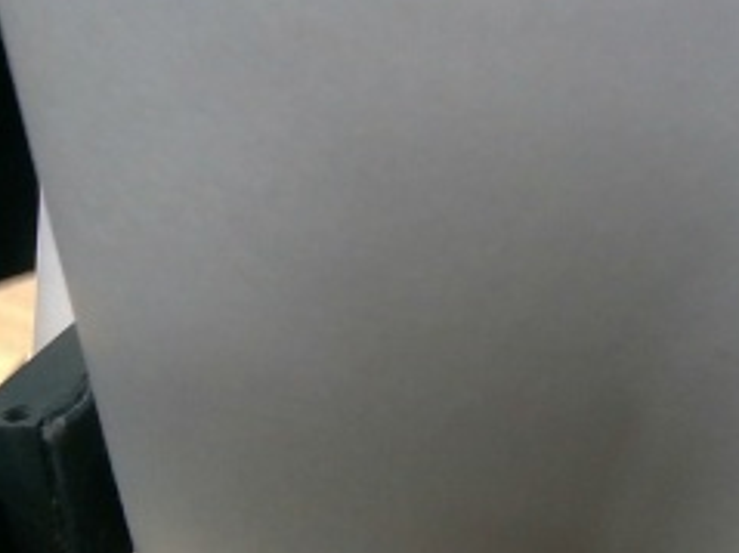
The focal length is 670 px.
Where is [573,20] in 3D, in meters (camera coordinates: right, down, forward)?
(0.011, -0.014, 0.036)

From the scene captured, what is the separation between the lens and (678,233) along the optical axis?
40mm

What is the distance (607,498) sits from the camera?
0.157 ft

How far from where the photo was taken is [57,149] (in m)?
0.050

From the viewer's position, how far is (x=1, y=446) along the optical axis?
6.5 centimetres

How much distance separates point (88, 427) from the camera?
2.76 inches

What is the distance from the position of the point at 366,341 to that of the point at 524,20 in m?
0.022

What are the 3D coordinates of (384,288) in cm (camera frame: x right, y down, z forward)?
(0.1, 0.1, 4.3)

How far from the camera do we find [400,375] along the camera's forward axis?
0.149ft

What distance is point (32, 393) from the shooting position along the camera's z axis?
7.0 cm

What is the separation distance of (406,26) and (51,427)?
0.169ft

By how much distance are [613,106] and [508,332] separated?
1.5 centimetres

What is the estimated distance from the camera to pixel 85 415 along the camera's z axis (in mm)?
70

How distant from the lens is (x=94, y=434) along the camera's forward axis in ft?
0.233

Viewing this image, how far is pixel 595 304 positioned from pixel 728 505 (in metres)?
0.022

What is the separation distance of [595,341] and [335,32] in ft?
0.082

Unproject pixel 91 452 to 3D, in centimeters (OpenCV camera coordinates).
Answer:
(-2.9, 1.8, 7.0)
